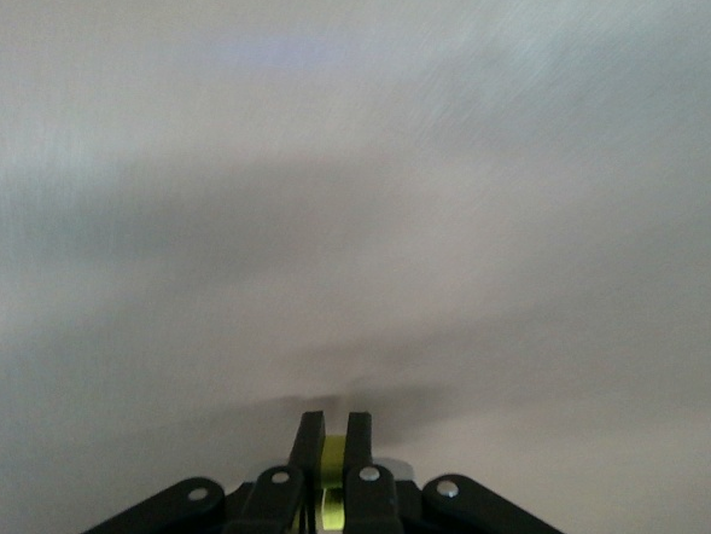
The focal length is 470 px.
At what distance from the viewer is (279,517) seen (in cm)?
9.7

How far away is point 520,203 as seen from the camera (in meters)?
0.16

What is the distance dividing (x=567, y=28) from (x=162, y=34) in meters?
0.12

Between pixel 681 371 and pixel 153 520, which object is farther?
pixel 681 371

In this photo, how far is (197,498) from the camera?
107mm

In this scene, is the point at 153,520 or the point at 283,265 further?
the point at 283,265

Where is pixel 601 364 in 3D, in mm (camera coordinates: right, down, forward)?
(94, 37, 174)

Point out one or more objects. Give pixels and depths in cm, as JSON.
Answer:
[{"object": "yellow-green letter", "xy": [330, 481], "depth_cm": 13.8}]

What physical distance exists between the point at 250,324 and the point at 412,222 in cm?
6.6

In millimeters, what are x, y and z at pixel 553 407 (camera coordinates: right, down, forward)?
(77, 55, 179)

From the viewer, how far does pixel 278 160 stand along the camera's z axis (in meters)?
0.15

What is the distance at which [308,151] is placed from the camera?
149 millimetres

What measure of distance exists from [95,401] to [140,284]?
49 mm

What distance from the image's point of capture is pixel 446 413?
17.7cm

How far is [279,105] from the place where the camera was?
0.477ft

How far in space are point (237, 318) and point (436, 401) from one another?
0.262 ft

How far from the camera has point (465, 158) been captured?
0.499ft

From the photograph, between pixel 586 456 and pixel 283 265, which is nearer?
pixel 283 265
